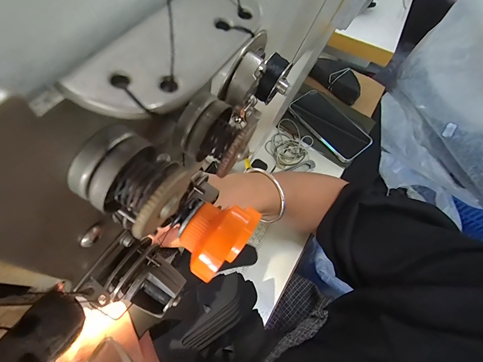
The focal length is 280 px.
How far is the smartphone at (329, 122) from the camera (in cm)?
54.3
